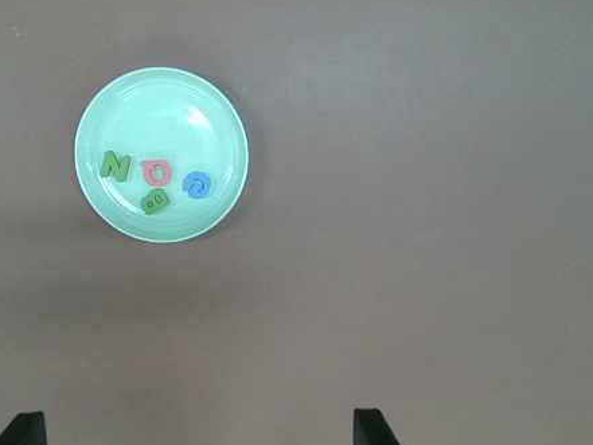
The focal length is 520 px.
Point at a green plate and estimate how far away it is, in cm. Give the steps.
Location: (160, 139)
Edge pixels: (162, 67), (162, 241)
Apparent size = 241 - 67 = 174 px
Actual size ≈ 19.7 cm
Depth = focal length · actual size / apparent size = 520 · 19.7 / 174 = 58.9 cm
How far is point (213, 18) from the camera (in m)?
0.59
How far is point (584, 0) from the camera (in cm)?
57.5
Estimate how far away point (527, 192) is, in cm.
61.5
